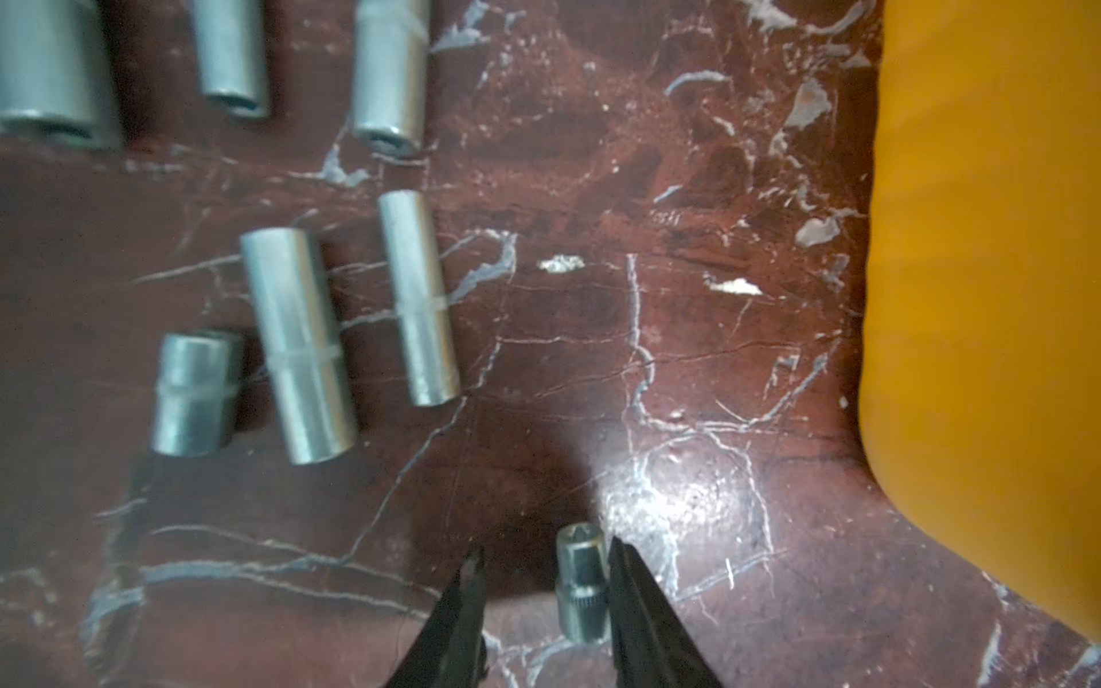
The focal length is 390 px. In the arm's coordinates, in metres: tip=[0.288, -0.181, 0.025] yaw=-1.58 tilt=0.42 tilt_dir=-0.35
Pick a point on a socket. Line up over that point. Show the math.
Socket: pixel (580, 586)
Where the gripper would land: (549, 560)
Error right in the image ≈ 0.006 m
Error up in the image ≈ -0.003 m
Image right, in the arm's axes = (cos(yaw), sin(yaw)) = (cos(-1.58), sin(-1.58)) = (-0.009, -1.000)
Image up, in the arm's axes = (-sin(yaw), cos(yaw)) = (1.000, -0.009)
Move = error right * image right + error up * image up = 0.006 * (-0.009, -1.000) + (-0.003) * (1.000, -0.009) = (-0.003, -0.006) m
Goal = tip + move = (0.288, -0.181) + (-0.003, -0.006) = (0.285, -0.187) m
Distance to move = sqrt((-0.003)^2 + (-0.006)^2) = 0.007 m
Already lined up (within 0.02 m)? 0.007 < 0.02, so yes
